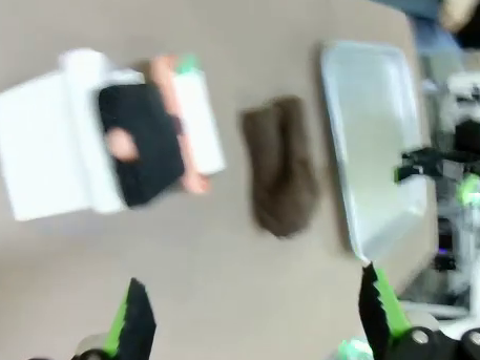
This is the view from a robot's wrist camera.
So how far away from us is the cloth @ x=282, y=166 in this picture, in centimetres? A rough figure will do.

46

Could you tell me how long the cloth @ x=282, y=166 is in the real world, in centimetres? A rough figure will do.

17

